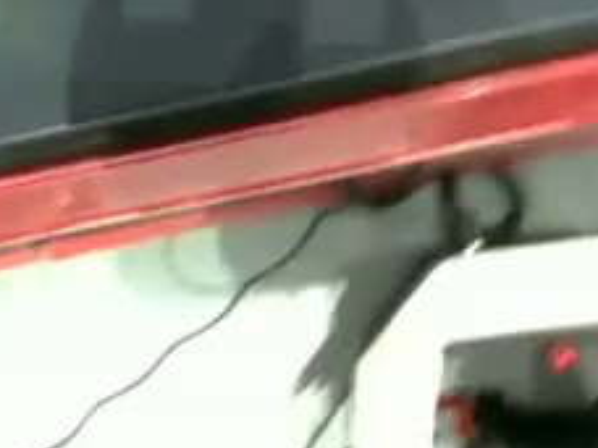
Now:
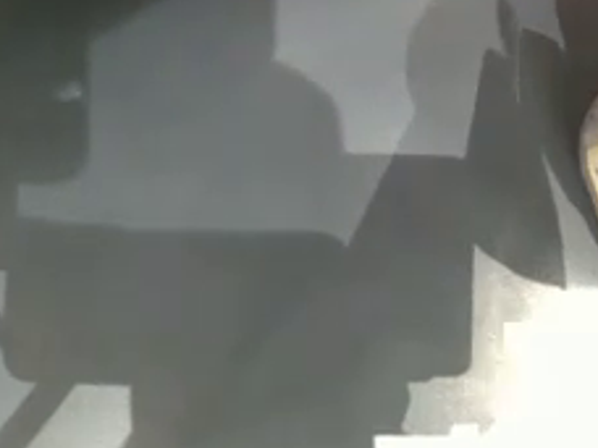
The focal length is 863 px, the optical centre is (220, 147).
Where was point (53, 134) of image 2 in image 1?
out of view
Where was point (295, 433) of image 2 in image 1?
out of view
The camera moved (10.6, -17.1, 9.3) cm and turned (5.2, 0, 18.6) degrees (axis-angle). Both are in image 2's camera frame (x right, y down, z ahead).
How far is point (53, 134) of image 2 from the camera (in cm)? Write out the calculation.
Same point in image 1: out of view, so can't triangulate
Depth ~ 17.8 cm
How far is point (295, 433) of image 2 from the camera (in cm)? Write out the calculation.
Same point in image 1: out of view, so can't triangulate
Depth ~ 16.8 cm
